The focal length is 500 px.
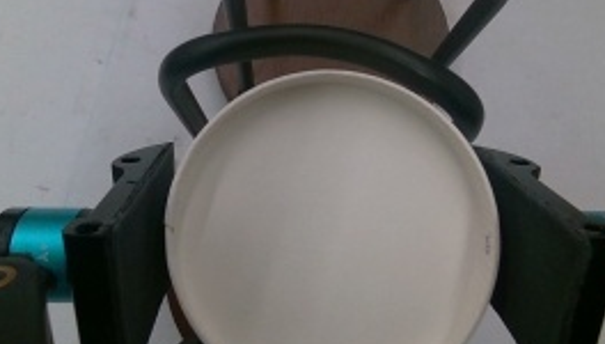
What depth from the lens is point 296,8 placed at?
0.229m

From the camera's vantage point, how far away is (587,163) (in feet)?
0.756

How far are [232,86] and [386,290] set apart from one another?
5.97 inches

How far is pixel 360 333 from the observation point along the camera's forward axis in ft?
0.292

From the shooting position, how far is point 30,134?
0.224 m

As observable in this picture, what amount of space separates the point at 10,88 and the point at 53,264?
0.186 m

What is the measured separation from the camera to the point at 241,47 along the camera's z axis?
3.85 inches

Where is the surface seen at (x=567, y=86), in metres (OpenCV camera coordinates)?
(0.123, -0.040, 0.238)

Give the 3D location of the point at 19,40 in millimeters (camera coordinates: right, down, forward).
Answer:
(-137, -64, 232)

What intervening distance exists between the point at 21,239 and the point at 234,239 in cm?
3.6

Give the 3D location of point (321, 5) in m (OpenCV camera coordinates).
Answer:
(0.009, -0.076, 0.230)

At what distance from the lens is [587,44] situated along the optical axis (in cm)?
24.2

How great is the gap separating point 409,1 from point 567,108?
0.289ft

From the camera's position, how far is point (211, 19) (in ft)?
0.781

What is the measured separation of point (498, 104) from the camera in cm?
23.5

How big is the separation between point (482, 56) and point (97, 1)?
0.614ft

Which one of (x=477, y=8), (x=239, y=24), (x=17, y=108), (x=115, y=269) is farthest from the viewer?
(x=17, y=108)

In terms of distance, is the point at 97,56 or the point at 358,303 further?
the point at 97,56

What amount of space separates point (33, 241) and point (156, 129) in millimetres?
152

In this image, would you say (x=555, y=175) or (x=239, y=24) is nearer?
(x=239, y=24)

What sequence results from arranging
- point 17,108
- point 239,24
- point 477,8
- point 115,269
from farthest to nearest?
point 17,108, point 239,24, point 477,8, point 115,269

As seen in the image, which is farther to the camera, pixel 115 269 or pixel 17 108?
pixel 17 108

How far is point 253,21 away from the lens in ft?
0.744
